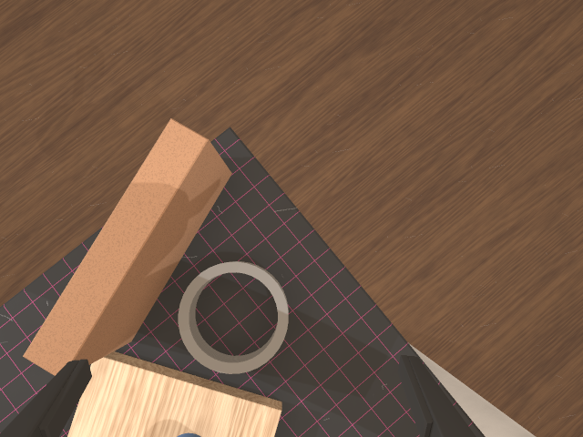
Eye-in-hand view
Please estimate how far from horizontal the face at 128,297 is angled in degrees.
About 90 degrees.
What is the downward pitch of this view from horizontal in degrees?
About 85 degrees.
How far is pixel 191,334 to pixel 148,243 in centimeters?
About 11.1 cm.
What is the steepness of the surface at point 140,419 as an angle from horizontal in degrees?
About 0 degrees.
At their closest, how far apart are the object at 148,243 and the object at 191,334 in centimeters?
About 2.3 cm.
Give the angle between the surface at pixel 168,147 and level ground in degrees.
About 0 degrees.
